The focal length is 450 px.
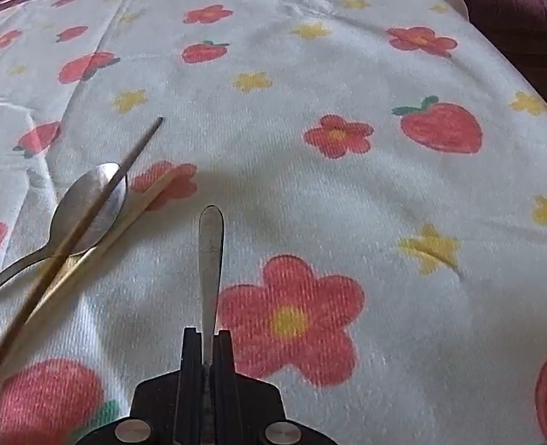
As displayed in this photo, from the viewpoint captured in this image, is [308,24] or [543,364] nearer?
[543,364]

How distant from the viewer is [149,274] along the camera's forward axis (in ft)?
0.592

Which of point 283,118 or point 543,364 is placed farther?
point 283,118

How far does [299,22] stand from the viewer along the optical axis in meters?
0.337

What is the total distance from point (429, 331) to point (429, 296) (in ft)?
0.051

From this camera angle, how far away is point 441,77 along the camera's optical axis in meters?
0.267

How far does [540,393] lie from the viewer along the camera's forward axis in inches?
5.22

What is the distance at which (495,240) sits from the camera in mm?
179

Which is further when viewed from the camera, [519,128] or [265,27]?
[265,27]

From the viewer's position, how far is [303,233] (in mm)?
190

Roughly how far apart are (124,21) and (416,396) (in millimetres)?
401

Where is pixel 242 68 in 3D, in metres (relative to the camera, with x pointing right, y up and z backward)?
(-0.019, 0.104, -0.290)

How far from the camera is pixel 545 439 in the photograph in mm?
121

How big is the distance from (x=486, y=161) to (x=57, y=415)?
22.9 centimetres

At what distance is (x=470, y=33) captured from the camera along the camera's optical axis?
1.027 feet

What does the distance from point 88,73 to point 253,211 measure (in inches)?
8.21

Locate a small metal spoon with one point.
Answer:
(209, 253)

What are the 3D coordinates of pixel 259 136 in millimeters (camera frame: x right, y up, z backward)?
(-7, 46, -238)
